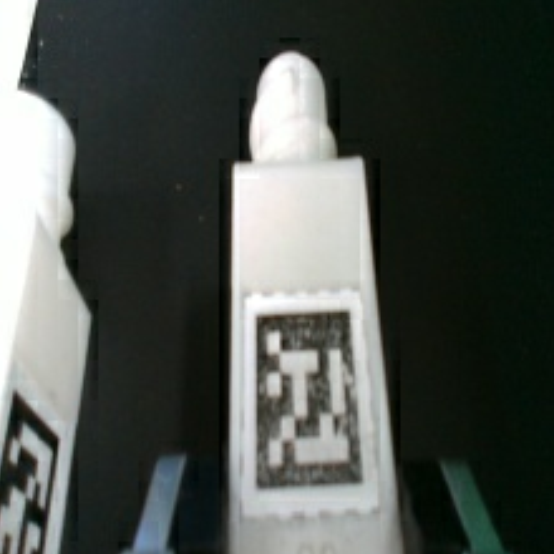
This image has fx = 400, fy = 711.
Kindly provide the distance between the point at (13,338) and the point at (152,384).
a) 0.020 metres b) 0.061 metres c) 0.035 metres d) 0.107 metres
c
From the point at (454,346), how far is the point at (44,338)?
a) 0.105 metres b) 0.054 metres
a
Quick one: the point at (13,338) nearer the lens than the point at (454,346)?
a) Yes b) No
a
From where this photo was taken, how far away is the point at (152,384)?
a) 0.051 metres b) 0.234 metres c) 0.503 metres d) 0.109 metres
d
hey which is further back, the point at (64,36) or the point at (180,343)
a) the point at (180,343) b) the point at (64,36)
b
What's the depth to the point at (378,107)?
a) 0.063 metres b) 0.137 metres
b
